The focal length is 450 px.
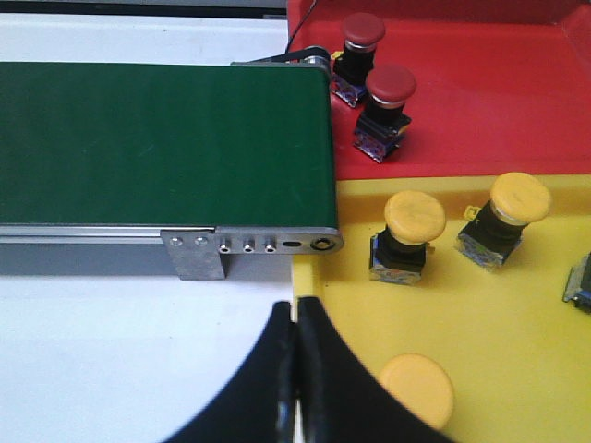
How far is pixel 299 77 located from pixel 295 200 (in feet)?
0.382

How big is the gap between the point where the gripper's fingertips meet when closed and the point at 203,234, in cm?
17.8

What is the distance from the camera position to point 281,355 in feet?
0.280

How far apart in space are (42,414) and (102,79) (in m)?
0.236

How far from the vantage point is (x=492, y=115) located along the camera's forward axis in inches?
17.26

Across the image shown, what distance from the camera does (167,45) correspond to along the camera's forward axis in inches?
19.10

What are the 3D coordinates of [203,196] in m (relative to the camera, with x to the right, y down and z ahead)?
(-0.058, -0.010, 0.294)

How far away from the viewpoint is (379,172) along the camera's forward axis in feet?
1.182

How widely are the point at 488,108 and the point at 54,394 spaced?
432mm

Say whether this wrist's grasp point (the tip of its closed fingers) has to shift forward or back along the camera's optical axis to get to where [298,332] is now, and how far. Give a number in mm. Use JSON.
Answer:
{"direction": "back", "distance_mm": 22}

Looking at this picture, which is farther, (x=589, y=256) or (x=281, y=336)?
(x=589, y=256)

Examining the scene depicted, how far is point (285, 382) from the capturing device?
77mm

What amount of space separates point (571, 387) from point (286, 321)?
28.6 centimetres

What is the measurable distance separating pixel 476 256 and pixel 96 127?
292 mm

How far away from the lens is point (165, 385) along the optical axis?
29.8 centimetres

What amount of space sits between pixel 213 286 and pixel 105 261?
0.085m

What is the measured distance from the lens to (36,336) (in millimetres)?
314

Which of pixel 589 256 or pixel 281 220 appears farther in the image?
pixel 589 256

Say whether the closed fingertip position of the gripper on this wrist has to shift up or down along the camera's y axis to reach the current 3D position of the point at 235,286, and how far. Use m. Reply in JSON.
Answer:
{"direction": "down", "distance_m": 0.024}

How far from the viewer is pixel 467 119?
1.427ft

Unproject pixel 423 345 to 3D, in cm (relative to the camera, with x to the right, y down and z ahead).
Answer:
(8.9, 9.2, 31.3)

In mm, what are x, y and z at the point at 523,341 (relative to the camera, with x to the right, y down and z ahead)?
(159, 90, 316)

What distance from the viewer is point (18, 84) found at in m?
0.343

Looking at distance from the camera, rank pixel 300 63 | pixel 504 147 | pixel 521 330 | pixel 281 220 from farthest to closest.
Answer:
pixel 504 147, pixel 300 63, pixel 521 330, pixel 281 220

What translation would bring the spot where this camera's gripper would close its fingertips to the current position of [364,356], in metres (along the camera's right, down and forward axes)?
(0.045, 0.066, 0.191)

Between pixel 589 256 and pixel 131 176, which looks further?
pixel 589 256

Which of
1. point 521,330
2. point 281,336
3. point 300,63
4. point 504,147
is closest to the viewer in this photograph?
point 281,336
